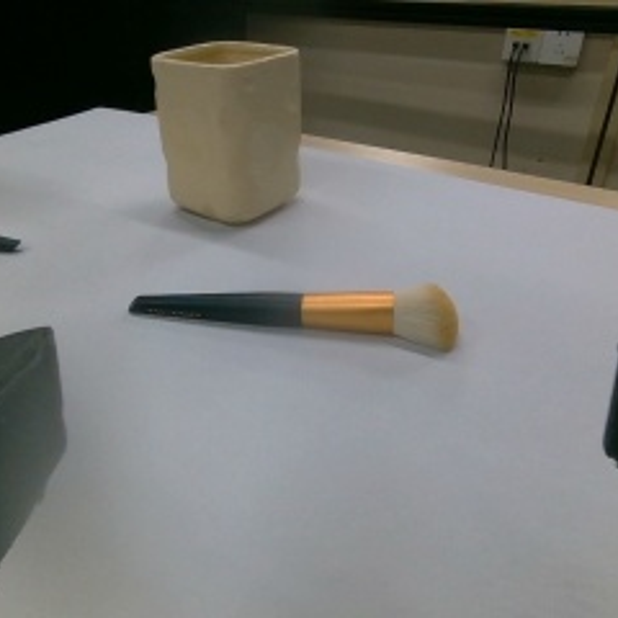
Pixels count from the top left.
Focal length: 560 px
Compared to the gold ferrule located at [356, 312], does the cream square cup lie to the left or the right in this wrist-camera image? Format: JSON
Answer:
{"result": "left"}
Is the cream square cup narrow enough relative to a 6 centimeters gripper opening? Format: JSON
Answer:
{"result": false}
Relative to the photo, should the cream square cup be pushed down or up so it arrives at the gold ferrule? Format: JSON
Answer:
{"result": "down"}
